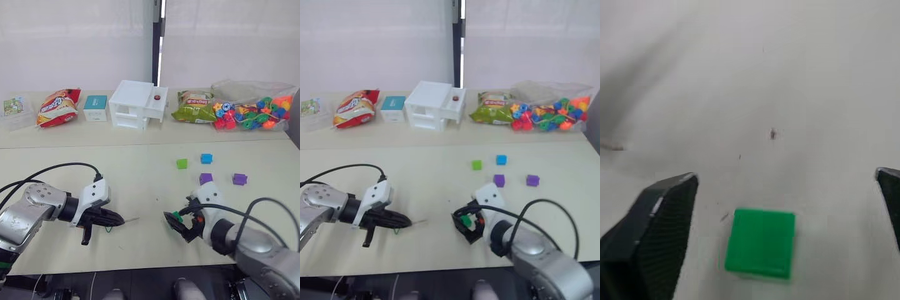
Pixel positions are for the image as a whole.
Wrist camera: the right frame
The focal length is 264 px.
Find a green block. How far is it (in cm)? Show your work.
Location: (761, 243)
Edges: (757, 277), (763, 209)
Size in pixels = √((763 − 757)² + (277 − 209)²) = 68 px
True size ≈ 2.9 cm
Distance = focal length × true size ÷ size in pixels = 264 × 2.9 ÷ 68 = 11.3 cm
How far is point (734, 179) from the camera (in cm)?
15.8
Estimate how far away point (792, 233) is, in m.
0.116
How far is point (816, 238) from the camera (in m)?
0.131
